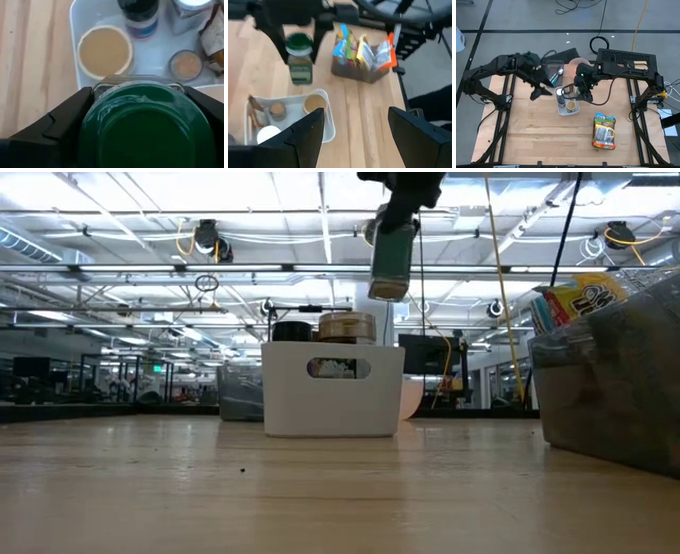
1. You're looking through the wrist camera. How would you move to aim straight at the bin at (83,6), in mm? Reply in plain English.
52 mm left and 19 mm up in the tool frame.
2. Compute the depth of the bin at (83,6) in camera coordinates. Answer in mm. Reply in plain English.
Its depth is about 287 mm.
